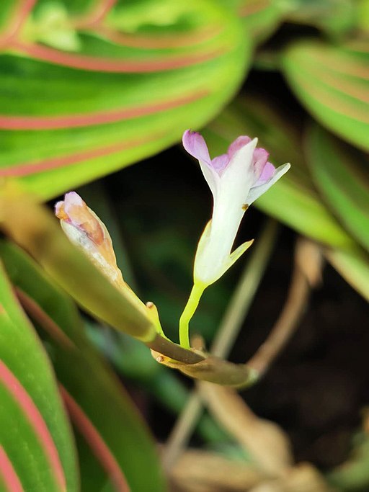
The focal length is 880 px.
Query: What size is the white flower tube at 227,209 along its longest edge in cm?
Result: That's around 2.6 centimetres.
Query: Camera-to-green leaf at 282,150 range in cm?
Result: 17.8 centimetres or so.
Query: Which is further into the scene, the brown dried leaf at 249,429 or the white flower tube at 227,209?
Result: The farther one is the brown dried leaf.
